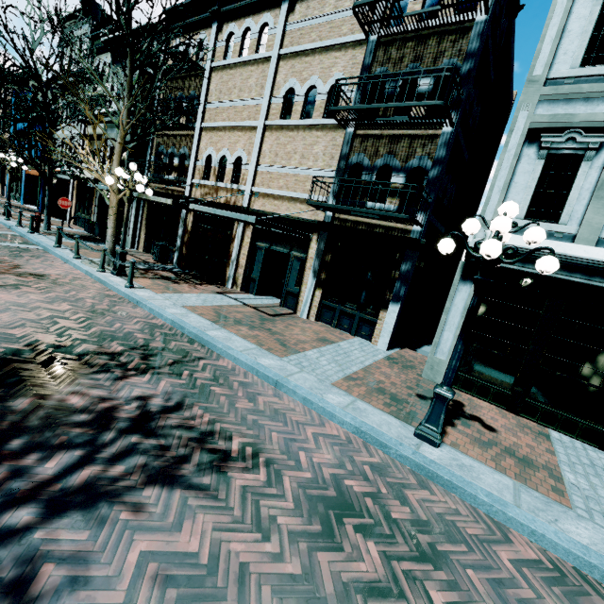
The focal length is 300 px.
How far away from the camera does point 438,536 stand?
10.5ft

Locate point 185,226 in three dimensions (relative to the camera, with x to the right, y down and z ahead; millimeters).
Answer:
(-5684, -3659, 14727)

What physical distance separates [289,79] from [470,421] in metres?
12.3

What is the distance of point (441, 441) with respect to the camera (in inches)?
181

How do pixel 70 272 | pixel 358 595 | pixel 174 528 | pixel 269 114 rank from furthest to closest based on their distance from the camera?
pixel 269 114
pixel 70 272
pixel 174 528
pixel 358 595

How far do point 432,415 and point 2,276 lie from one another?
413 inches

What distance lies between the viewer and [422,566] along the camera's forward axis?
281cm

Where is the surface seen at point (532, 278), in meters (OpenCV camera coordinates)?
(4.97, -0.50, 6.51)

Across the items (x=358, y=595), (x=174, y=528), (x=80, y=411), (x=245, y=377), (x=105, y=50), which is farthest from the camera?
(x=105, y=50)

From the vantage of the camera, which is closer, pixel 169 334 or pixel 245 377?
pixel 245 377

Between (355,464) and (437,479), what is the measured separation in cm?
111

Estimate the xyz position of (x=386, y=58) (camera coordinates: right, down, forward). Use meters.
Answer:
(2.55, -7.38, 9.13)

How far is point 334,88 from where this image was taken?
344 inches

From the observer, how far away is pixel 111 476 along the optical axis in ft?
9.69

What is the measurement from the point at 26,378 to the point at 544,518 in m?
6.82

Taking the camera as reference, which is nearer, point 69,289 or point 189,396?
point 189,396

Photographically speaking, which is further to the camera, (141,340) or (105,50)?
(105,50)

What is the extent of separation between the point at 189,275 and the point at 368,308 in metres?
8.29

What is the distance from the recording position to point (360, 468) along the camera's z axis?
3934 mm

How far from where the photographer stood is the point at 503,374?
6.85 meters

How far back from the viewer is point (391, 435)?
4609 mm

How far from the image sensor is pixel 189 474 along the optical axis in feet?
10.5

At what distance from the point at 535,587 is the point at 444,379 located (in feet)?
7.58
